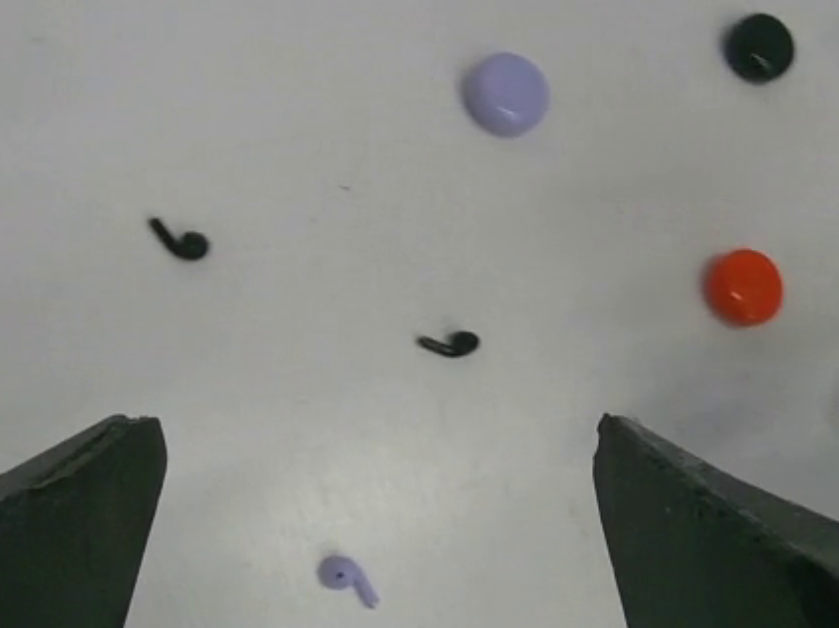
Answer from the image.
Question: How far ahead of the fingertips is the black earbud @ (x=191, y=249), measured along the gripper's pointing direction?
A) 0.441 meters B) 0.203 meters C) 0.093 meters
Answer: B

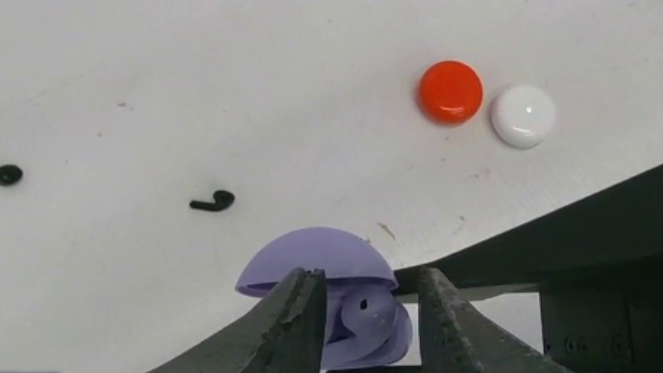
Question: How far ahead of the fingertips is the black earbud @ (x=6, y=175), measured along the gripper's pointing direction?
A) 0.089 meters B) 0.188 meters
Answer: B

